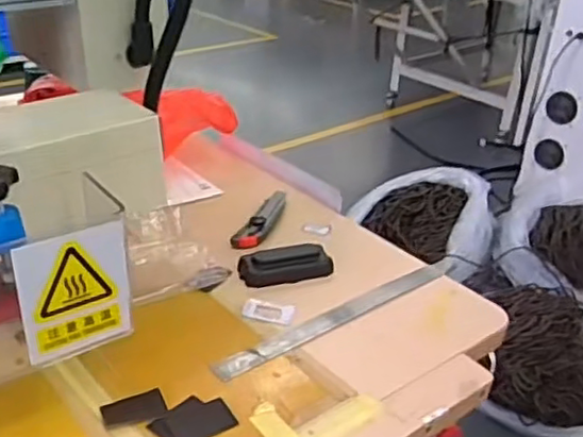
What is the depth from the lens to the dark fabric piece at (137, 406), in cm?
60.3
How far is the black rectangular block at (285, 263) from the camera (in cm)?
80.4
